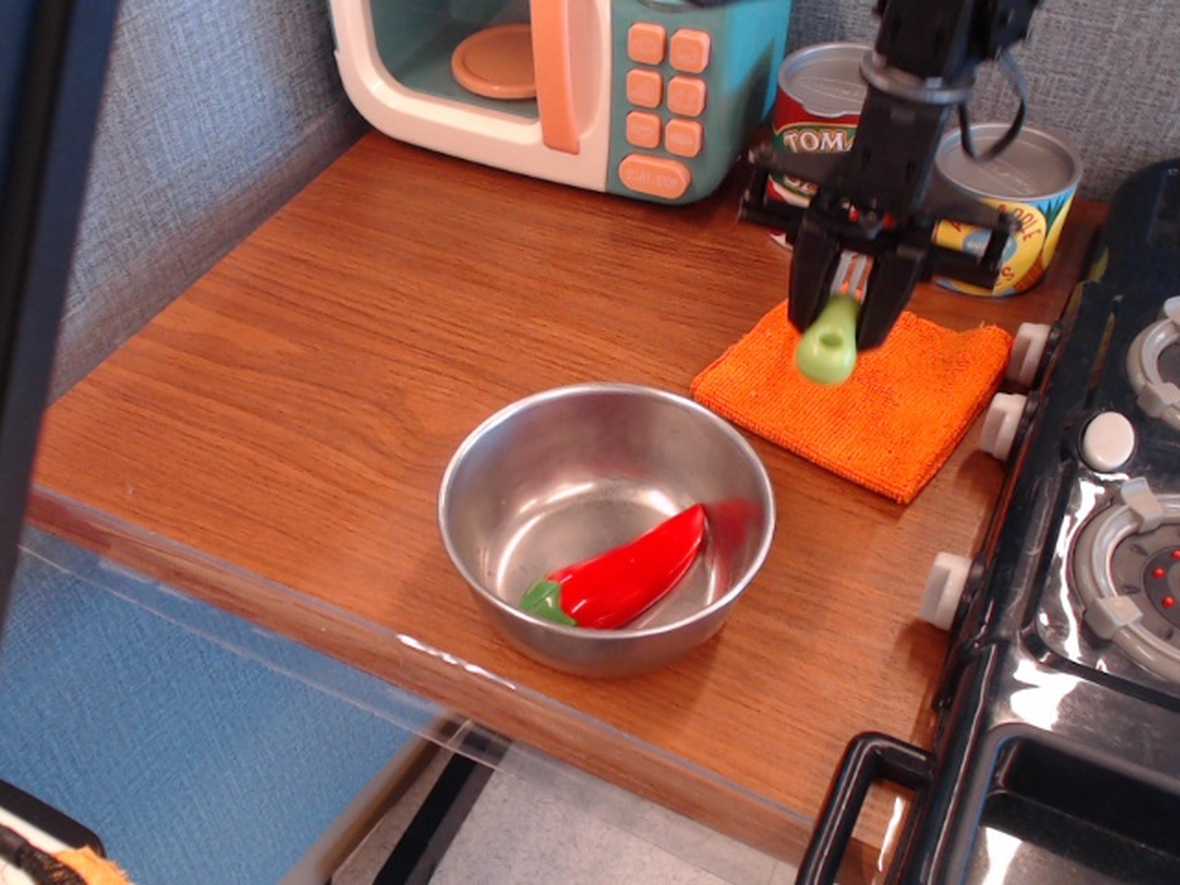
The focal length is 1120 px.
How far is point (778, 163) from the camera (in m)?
0.428
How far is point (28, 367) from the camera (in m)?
0.148
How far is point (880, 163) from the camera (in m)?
0.407
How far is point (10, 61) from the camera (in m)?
0.130
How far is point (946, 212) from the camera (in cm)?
41.2
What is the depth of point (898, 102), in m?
0.382
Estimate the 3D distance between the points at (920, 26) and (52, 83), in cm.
31.1
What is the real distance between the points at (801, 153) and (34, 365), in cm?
34.2
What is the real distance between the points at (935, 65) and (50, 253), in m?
0.314
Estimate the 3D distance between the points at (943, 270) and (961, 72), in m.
0.075
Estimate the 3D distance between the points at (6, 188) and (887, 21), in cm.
31.9
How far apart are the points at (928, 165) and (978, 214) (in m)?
0.029
